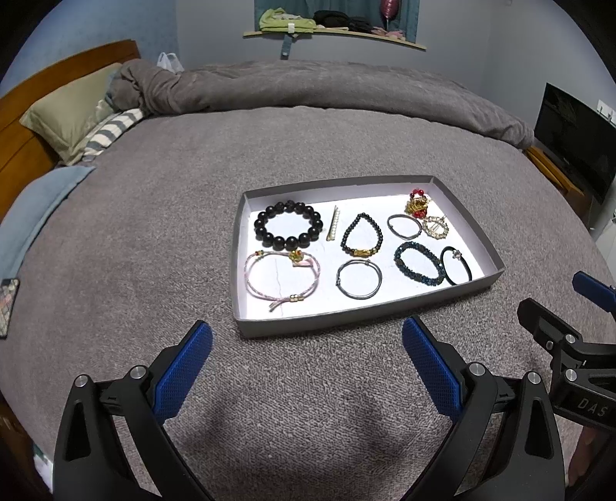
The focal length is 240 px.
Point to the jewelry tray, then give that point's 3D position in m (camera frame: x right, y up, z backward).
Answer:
[497, 266], at (0.223, -0.013, -0.215)

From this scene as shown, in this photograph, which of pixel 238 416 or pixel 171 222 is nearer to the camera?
pixel 238 416

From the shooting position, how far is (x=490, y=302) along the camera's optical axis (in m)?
0.212

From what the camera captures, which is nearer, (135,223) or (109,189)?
(135,223)

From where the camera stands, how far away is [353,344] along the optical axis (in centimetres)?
19.5

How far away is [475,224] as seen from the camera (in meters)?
0.250

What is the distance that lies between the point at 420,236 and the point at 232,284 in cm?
23.2

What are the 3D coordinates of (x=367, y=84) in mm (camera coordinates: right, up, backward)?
(185, 536, -588)

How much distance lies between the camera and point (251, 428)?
14.4cm

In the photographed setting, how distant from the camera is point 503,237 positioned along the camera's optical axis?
27.9 centimetres

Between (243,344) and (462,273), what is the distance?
0.252m

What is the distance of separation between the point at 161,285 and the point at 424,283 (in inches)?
11.62

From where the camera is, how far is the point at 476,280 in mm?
193

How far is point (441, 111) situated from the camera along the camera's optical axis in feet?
1.909

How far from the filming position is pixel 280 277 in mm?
243

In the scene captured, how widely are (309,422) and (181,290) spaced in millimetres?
187

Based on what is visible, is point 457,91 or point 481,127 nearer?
point 481,127

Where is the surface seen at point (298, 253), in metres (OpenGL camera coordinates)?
(-0.011, 0.002, -0.252)
